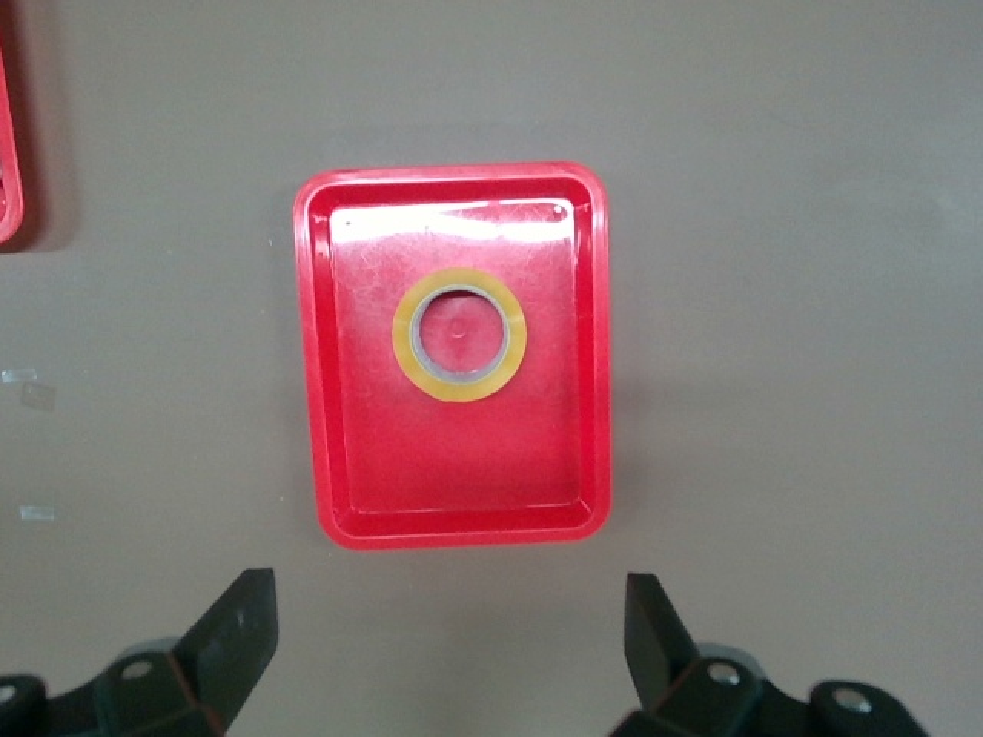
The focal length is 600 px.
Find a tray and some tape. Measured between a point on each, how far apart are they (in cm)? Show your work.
Tray: at (463, 469), depth ≈ 55.8 cm
Tape: at (404, 338), depth ≈ 49.0 cm
Difference in the image plane ≈ 12.7 cm
Depth difference = 55.8 - 49.0 = 6.8 cm
Straight-line distance = sqrt(difference in the image plane^2 + depth difference^2) = sqrt(12.7^2 + 6.8^2) = 14.4 cm
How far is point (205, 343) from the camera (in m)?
0.540
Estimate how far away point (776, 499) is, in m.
0.568
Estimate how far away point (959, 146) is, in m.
0.526
